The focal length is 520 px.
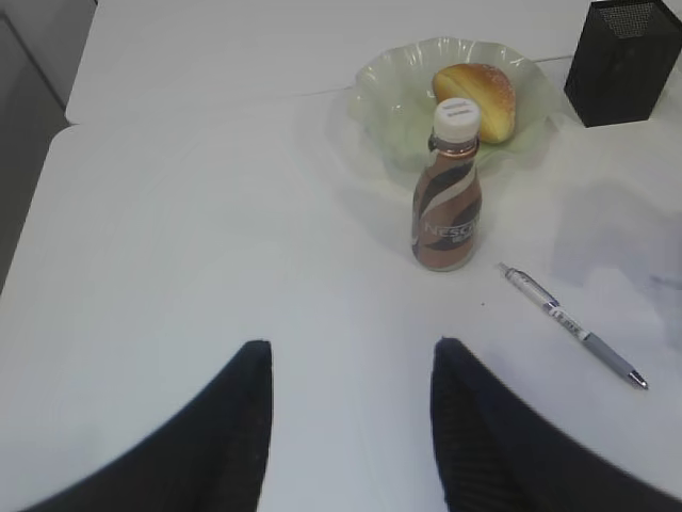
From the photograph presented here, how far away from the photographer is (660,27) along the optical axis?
1.673 ft

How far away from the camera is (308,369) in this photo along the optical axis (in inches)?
16.91

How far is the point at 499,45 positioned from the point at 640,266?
0.958 ft

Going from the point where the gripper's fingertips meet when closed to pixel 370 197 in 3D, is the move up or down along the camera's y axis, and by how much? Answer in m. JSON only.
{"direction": "up", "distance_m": 0.074}

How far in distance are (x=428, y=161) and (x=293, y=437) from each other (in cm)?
23.3

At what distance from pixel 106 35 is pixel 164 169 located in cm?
33.1

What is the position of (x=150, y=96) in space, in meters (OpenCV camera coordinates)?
(-0.247, -0.184, 0.682)

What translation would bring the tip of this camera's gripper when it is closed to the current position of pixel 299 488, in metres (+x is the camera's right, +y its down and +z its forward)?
(-0.032, 0.145, 0.255)

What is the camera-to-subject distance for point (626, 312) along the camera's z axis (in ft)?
1.437

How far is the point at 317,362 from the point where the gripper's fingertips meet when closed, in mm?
321

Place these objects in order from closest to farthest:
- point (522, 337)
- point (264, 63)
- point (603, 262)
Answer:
1. point (522, 337)
2. point (603, 262)
3. point (264, 63)

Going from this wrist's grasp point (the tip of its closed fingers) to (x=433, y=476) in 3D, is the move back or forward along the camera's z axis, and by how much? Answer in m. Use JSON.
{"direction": "forward", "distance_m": 0.252}

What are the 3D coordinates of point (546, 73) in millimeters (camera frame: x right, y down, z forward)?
(250, -203, 646)

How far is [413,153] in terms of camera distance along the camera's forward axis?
1.868 feet

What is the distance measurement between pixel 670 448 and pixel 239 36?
27.24 inches

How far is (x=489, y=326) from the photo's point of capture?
44.0 centimetres

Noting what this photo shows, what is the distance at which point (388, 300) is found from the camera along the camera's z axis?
46.4 centimetres

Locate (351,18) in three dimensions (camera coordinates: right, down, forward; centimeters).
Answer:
(1.3, -31.7, 75.8)

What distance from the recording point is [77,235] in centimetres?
54.3

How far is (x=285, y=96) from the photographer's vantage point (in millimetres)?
660

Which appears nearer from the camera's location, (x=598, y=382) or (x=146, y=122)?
(x=598, y=382)

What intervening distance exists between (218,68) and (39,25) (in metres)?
0.722

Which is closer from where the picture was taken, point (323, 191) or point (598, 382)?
point (598, 382)

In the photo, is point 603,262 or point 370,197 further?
point 370,197

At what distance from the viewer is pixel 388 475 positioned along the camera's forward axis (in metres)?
0.376

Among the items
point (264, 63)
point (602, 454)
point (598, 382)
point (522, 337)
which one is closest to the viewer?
point (602, 454)

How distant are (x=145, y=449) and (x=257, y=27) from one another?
2.537 ft
